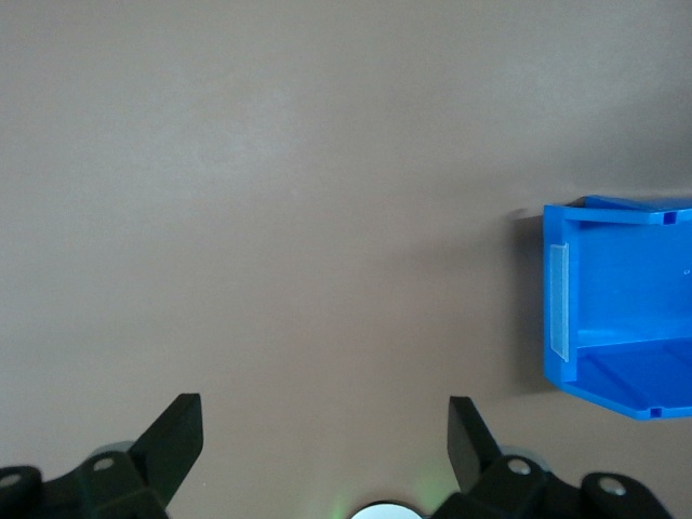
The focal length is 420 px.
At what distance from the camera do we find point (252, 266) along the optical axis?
1.957 feet

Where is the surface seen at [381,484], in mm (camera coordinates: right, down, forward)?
(51, 354, 668)

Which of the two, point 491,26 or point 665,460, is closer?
point 491,26

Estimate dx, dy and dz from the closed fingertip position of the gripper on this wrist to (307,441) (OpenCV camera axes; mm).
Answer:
(-55, 217, 492)

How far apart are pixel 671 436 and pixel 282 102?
0.749m

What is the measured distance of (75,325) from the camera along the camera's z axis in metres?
0.625

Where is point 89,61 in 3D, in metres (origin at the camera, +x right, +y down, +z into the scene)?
(-0.340, -0.265, 0.543)

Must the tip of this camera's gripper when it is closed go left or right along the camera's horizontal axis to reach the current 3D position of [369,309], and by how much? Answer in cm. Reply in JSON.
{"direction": "right", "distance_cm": 3.9}

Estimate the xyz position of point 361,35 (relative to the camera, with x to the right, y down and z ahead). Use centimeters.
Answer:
(1.6, -28.7, 52.3)

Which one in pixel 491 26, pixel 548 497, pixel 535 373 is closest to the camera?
pixel 548 497

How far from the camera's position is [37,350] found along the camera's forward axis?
0.636 m

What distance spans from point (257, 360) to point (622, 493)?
578mm

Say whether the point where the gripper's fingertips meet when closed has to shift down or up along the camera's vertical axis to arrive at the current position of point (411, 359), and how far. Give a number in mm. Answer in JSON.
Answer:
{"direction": "down", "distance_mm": 79}

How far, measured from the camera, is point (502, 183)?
0.559 meters

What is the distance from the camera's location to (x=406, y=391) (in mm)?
631

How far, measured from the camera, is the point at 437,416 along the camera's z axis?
0.637 meters

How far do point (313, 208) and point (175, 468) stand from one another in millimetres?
467

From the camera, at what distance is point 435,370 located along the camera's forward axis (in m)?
0.621

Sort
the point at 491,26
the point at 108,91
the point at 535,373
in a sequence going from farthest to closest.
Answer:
the point at 535,373 → the point at 108,91 → the point at 491,26

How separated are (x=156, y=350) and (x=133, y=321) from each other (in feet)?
0.181

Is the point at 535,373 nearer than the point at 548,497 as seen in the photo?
No

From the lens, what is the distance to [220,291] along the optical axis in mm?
606

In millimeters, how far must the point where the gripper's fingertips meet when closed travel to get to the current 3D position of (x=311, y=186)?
442

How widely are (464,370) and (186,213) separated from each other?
460 mm

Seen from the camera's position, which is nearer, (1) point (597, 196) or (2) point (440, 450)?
(1) point (597, 196)

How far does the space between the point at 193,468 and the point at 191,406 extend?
0.630m

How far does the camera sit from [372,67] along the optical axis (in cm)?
53.1
